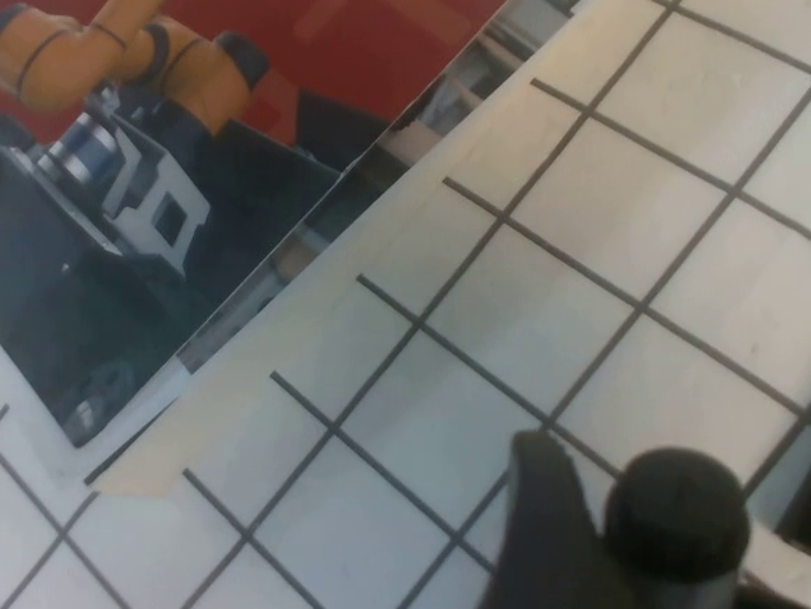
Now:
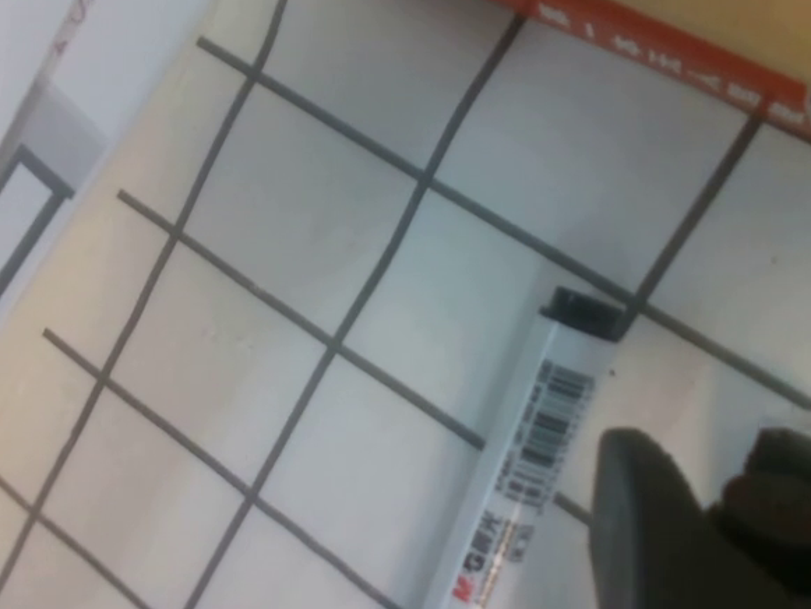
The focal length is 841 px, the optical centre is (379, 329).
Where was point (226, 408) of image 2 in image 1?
[713, 130]
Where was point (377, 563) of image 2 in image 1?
out of view
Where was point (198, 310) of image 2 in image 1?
[690, 60]
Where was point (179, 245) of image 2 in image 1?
[675, 14]
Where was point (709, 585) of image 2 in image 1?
on the gripper
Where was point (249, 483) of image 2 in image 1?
[732, 186]
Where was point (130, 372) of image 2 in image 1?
[617, 107]
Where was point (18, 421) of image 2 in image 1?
[496, 148]
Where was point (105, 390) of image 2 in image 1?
[589, 121]
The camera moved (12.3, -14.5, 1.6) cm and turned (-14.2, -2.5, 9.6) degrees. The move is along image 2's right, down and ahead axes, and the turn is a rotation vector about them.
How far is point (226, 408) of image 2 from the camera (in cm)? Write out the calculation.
Same point in image 1: (713, 130)
Lens distortion: small
With the camera's turn undone = (713, 130) rotated by (14.2, 2.5, -9.6) degrees = (733, -181)
Shift in y = -181 − 408 = -589 px
Pixels from centre = -181 − 329 = -510 px
Depth = (focal length × move down − pixels from centre × move ahead) / shift = (841 × (-14.5) − (-510) × 1.6) / (-589) = (-12194.5 − (-816)) / (-589) = -11378.5 / (-589) = 19.3 cm
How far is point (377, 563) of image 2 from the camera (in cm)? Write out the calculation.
Same point in image 1: out of view, so can't triangulate
Estimated depth ≈ 18.1 cm
